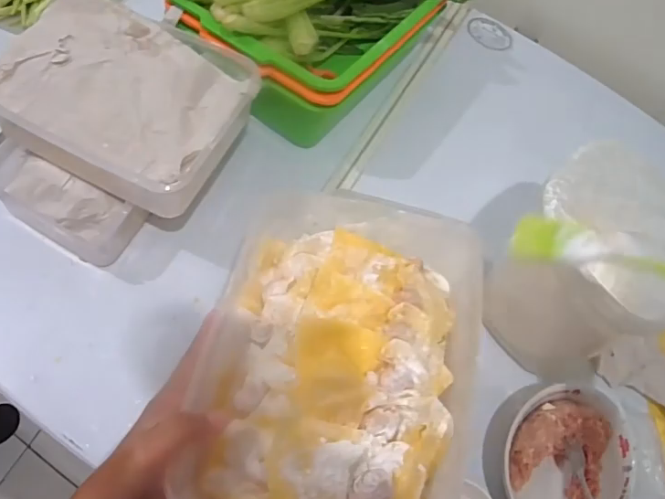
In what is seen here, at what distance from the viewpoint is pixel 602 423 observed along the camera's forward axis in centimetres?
50.1

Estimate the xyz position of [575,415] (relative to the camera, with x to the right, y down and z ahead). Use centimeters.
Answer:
(23.4, 15.7, 48.7)

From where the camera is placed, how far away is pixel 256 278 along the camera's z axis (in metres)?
0.405

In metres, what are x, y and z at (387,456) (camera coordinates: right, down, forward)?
(0.034, 0.122, 0.317)

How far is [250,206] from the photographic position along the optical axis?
587mm

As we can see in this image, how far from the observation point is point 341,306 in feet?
1.204

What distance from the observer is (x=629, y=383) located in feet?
1.844

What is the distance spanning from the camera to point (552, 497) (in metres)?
0.486

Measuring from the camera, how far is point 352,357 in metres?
0.343

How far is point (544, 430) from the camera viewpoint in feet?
1.535

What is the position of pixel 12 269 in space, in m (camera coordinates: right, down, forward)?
(-0.332, 0.022, 0.521)

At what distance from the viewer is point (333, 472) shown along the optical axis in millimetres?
309
